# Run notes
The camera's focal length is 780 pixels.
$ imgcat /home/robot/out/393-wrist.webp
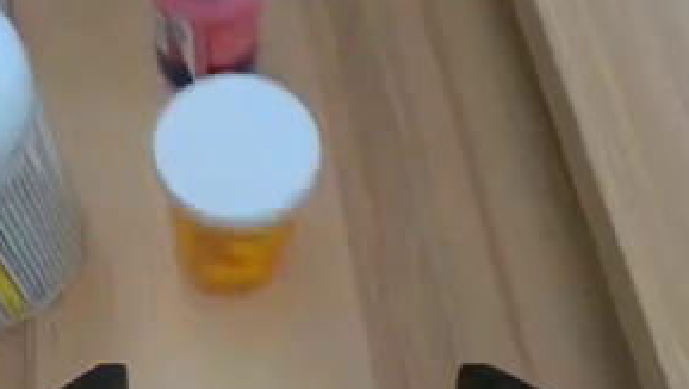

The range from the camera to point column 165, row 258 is 25.9 centimetres.
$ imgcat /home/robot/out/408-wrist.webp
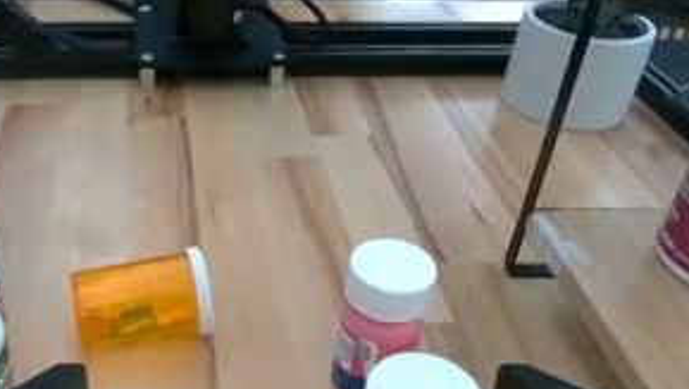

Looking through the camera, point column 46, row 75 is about 61.7 centimetres away.
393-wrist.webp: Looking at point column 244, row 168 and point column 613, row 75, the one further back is point column 613, row 75.
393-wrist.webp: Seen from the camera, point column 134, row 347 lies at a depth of 24.3 centimetres.
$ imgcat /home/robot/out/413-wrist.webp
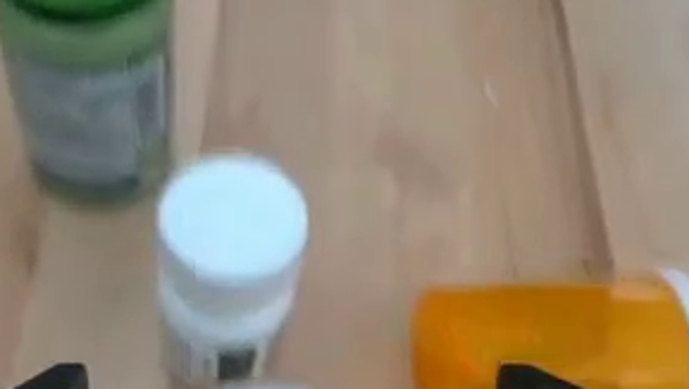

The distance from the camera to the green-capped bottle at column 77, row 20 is 18.4 centimetres.
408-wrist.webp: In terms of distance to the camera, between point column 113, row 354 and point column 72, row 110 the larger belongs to point column 72, row 110.
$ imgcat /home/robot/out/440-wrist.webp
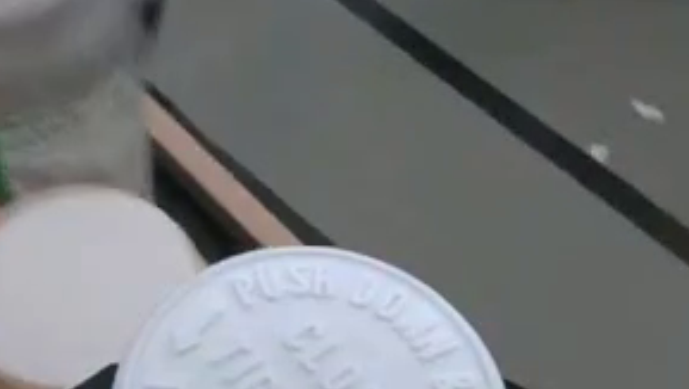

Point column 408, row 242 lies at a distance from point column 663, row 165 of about 51.0 centimetres.
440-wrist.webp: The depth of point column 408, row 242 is 129.8 centimetres.
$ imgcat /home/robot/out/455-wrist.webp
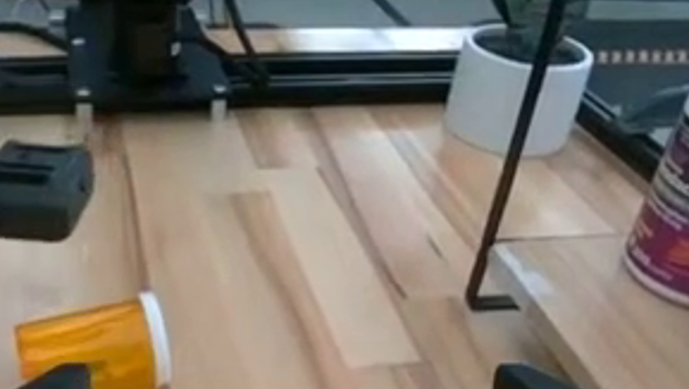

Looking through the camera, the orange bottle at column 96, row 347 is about 34.1 centimetres away.
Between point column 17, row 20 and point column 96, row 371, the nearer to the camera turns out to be point column 96, row 371.
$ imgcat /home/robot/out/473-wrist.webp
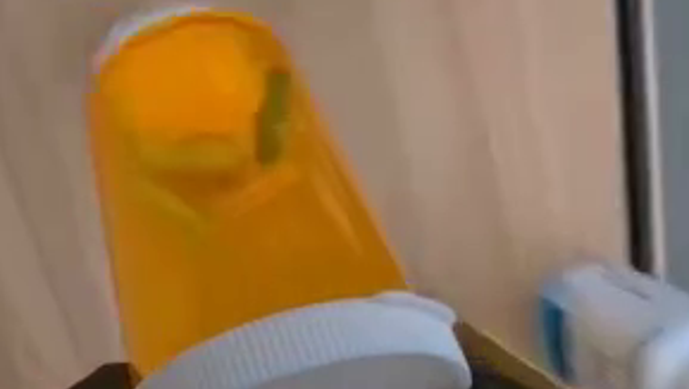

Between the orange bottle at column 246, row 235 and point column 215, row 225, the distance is 0.5 centimetres.
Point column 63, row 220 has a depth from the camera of 26.8 centimetres.
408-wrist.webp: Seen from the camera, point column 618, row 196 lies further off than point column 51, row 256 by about 13.4 centimetres.
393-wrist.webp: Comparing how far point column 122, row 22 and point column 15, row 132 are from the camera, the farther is point column 122, row 22.
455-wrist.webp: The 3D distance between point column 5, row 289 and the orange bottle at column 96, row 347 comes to 10.3 centimetres.
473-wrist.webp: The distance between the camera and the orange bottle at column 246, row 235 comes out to 10.5 centimetres.
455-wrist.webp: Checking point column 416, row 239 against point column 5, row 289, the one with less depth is point column 5, row 289.
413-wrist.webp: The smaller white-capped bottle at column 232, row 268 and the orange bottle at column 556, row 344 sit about 9.2 centimetres from each other.
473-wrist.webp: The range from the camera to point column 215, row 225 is 10.6 centimetres.
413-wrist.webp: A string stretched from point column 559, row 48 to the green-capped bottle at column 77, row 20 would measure 20.1 centimetres.
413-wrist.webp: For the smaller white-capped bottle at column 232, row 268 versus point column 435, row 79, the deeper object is point column 435, row 79.
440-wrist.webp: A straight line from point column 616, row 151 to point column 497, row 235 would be 31.4 centimetres long.
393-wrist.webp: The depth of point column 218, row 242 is 22.1 centimetres.
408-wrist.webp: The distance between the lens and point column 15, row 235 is 44.6 centimetres.
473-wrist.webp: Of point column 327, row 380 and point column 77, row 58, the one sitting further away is point column 77, row 58.
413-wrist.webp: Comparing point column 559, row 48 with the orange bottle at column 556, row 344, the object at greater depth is point column 559, row 48.
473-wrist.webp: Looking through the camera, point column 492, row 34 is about 26.9 centimetres away.
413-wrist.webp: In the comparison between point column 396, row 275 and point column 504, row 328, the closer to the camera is point column 504, row 328.
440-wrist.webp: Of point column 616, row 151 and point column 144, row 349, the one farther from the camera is point column 616, row 151.
